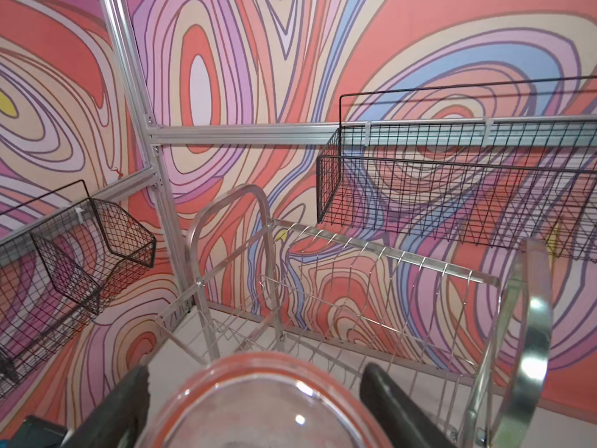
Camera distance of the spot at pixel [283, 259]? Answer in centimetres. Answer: 67.8
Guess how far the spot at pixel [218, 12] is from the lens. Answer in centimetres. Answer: 48.3
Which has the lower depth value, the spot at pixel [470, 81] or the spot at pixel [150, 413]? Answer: spot at pixel [470, 81]
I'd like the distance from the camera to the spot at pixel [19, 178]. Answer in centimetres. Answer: 38.2
